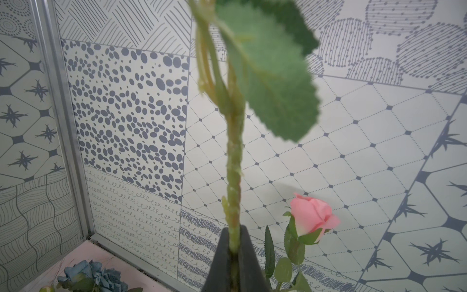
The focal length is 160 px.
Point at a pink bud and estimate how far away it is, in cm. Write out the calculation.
Location: (312, 217)
Edges: (310, 232), (318, 199)
Apparent size = sqrt((318 - 310)^2 + (232 - 199)^2) = 34 px
True size: about 4.0 cm
Depth = focal length * true size / apparent size = 160 * 4.0 / 34 = 18.8 cm
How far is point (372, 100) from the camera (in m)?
0.24
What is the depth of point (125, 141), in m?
0.44
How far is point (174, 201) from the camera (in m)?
0.44
